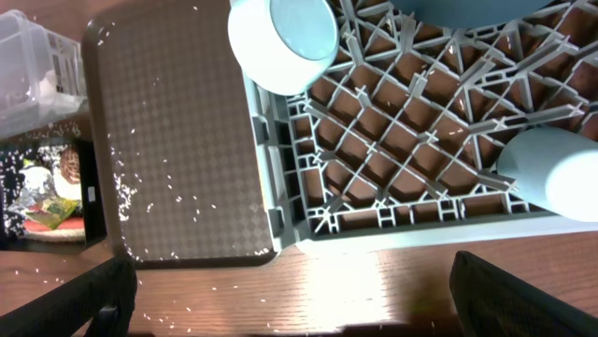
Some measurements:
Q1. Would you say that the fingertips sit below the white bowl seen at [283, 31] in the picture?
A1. Yes.

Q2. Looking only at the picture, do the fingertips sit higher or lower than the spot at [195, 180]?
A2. In the picture, the fingertips appear lower than the spot at [195, 180].

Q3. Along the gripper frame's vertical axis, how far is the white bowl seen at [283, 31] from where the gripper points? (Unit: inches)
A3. It's 2.7 in up in the gripper's frame.

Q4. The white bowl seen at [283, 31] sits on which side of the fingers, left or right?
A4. I'd say left.

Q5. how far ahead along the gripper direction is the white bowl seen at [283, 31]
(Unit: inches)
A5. Estimated 9.2 in.

